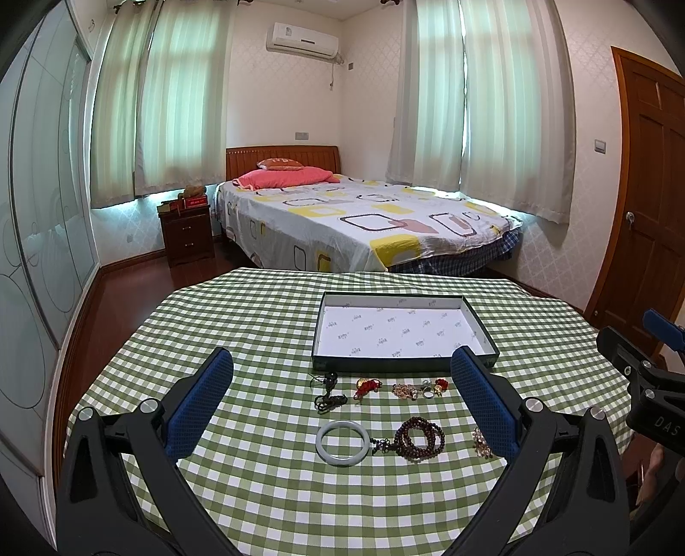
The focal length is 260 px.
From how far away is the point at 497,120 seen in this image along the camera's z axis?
1417 mm

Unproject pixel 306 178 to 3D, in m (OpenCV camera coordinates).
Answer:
(-0.334, -0.883, 2.277)

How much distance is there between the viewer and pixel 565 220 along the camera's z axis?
1.27 metres

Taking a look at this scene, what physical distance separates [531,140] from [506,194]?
458mm

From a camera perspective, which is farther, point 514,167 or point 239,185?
point 239,185

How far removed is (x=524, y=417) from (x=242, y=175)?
2708 mm

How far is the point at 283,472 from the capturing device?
0.25 metres

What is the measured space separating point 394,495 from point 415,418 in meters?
0.12

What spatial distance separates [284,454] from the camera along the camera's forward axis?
0.27 metres

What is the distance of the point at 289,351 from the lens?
456mm

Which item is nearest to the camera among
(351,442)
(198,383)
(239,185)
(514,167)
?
(198,383)

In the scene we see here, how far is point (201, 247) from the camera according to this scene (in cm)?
205.9

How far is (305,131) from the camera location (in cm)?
267.7

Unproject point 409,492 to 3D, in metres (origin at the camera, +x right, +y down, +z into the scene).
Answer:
(0.078, 0.253, 0.225)

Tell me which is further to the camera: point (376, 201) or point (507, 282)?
point (376, 201)

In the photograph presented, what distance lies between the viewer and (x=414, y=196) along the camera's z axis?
184.4 cm

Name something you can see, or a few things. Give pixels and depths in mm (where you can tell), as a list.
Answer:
- dark bead bracelet (419, 438)
- red knot charm (367, 387): 374 mm
- dark nightstand (186, 233): 1930 mm
- black cord (329, 391)
- bed (355, 223): 1001 mm
- green checked tablecloth (265, 333): 500 mm

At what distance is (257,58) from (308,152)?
1289 mm
